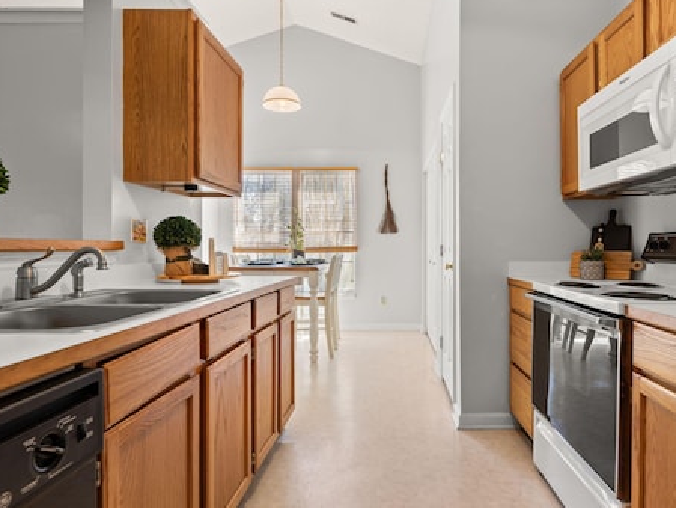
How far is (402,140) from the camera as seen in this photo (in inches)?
233

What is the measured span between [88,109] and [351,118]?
13.6 ft

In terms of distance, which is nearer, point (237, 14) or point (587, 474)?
point (587, 474)

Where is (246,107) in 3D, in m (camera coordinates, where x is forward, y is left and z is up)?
(6.12, 1.12, 1.83)

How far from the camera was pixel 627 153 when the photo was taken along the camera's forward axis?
5.92 feet

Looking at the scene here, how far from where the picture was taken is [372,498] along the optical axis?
79.9 inches

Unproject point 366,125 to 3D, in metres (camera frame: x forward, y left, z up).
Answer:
(5.99, -0.38, 1.61)

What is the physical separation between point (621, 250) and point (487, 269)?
73 centimetres

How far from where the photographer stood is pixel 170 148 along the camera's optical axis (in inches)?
90.7

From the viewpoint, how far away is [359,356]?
4.59 meters

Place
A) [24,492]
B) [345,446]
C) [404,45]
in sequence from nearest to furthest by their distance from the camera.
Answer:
[24,492] → [345,446] → [404,45]

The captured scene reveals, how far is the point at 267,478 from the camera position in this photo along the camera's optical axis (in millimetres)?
2265

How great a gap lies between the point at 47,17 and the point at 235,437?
81.0 inches

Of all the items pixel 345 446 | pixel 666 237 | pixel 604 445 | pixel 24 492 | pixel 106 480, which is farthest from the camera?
pixel 345 446

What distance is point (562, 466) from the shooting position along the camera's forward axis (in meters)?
1.82

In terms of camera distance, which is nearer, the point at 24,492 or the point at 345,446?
the point at 24,492

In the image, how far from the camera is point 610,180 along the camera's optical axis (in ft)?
6.32

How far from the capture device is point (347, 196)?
5963mm

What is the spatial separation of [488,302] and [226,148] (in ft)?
5.66

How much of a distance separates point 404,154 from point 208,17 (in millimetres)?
2686

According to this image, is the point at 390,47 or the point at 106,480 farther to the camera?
the point at 390,47

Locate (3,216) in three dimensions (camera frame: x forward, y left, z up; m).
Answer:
(2.33, 1.48, 0.17)

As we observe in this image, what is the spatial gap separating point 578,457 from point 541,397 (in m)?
0.40
